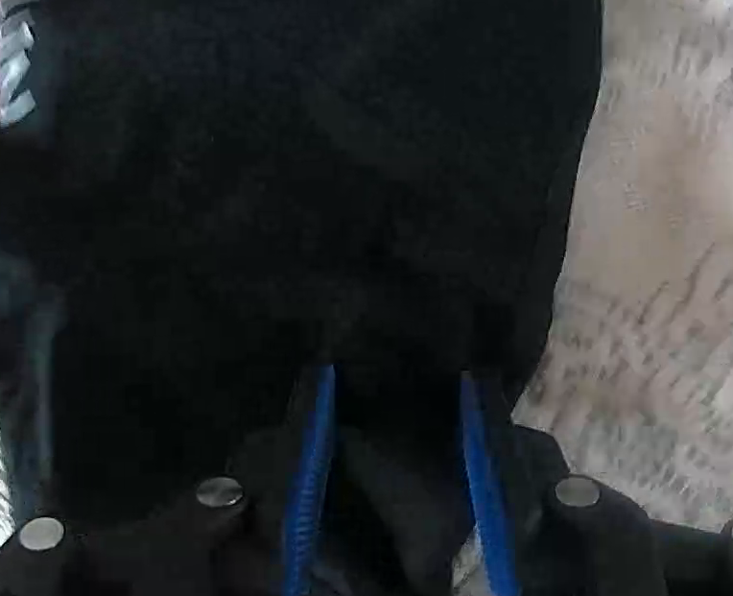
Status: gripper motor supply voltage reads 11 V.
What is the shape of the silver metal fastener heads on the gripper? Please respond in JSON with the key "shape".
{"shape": "round"}
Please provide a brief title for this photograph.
Gripper Above Black Fabric
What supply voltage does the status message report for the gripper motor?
The reported gripper motor supply voltage is 11 V.
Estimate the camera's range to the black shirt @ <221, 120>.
14.8 centimeters or so.
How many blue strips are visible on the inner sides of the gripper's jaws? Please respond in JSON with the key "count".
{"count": 2}
